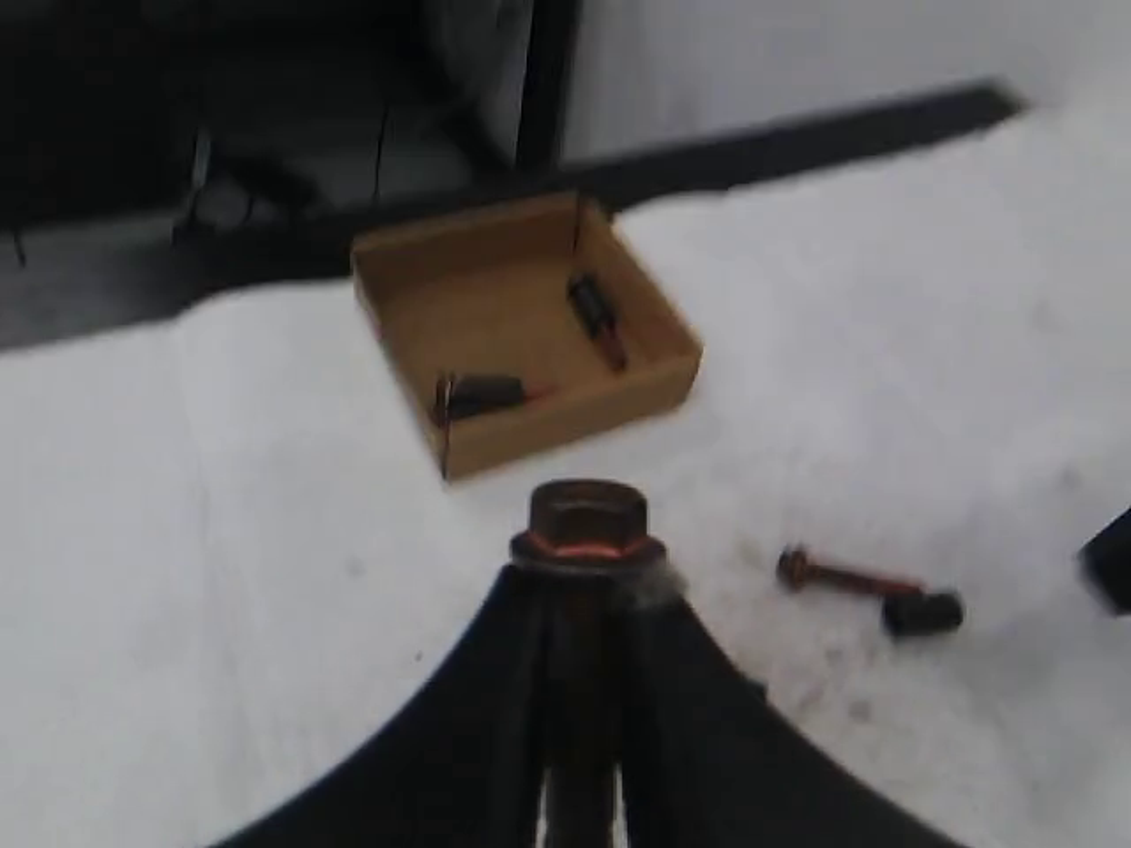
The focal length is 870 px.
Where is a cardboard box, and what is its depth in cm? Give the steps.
Location: (462, 292)
Edges: (395, 362), (649, 279)
Span in the image = sqrt((649 - 395)**2 + (362 - 279)**2) = 267 px
Actual span ~ 15.9 cm
Depth = focal length * actual span / span in the image = 870 * 15.9 / 267 = 51.8 cm
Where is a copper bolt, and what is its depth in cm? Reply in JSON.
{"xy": [799, 569], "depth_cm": 43.0}
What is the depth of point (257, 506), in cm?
42.8
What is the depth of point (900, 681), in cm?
41.1
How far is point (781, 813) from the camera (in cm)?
6.5
